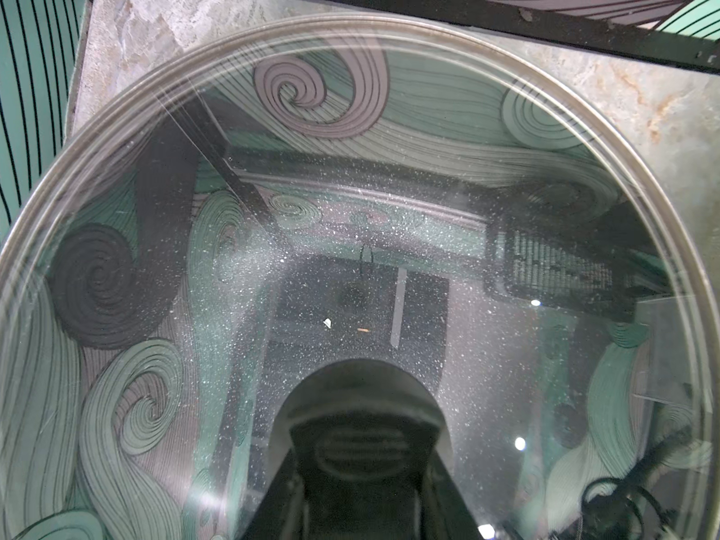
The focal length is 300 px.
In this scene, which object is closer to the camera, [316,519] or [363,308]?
[316,519]

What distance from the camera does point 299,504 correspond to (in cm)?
6.7

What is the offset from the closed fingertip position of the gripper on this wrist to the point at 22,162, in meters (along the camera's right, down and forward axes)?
(-0.273, -0.134, 0.152)

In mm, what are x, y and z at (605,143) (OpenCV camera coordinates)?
(107, -52, 132)

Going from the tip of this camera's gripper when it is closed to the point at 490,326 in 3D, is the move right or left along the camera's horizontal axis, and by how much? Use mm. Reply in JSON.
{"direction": "right", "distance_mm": 93}

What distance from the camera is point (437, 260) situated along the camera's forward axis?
0.22m

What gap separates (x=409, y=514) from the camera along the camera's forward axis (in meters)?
0.07

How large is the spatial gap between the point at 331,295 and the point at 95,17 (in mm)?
269

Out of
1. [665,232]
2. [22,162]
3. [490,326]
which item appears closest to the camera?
[665,232]

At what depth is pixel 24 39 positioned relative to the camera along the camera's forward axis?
0.24m

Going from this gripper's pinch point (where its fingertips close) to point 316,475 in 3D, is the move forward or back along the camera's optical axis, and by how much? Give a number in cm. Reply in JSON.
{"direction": "back", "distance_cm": 2.5}

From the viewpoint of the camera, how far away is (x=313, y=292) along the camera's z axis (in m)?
0.23

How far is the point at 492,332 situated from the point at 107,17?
1.197ft

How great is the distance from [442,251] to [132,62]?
0.27 meters

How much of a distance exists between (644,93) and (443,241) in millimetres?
177

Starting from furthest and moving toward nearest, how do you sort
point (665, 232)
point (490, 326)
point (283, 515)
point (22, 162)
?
point (22, 162)
point (490, 326)
point (665, 232)
point (283, 515)

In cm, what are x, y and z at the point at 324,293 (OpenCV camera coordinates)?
(-2.7, 1.7, 22.7)

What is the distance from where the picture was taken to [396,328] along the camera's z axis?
222mm

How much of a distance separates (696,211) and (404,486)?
0.941 feet

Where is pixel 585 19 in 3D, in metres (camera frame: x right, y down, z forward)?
(0.177, -0.184, 0.239)

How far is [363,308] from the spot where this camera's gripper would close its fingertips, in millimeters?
132

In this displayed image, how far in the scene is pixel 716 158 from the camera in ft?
0.71

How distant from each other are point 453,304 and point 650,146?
178mm

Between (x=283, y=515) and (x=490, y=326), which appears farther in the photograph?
(x=490, y=326)

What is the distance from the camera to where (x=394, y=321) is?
0.22m

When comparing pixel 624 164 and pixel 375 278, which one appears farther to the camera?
pixel 375 278

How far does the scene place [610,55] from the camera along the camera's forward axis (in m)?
0.23
